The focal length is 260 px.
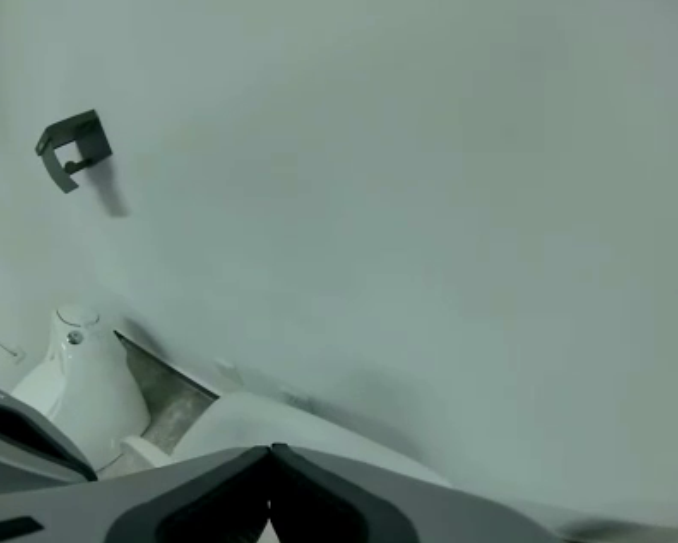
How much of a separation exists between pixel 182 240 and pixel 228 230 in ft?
0.465

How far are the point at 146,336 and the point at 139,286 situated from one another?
0.437 meters

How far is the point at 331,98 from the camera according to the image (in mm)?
236

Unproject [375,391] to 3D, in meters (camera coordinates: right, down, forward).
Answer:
(0.073, 0.212, 0.443)

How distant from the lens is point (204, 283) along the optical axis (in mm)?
489

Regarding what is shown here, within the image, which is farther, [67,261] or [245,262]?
[67,261]

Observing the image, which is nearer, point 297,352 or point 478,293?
point 478,293

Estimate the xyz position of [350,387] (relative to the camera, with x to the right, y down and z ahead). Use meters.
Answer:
(0.028, 0.220, 0.470)

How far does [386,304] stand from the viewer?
0.339 m

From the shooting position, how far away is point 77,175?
47.0 cm

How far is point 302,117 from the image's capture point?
0.255 meters

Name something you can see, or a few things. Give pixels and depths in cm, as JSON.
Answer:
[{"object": "lid", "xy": [297, 439], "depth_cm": 25.7}]

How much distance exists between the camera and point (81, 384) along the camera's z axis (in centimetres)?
51.5

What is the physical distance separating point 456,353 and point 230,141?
0.392m

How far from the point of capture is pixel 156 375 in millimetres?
1044

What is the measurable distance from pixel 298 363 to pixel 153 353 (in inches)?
40.48

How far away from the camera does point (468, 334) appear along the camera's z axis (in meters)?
0.309

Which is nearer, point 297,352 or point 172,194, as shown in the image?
point 172,194
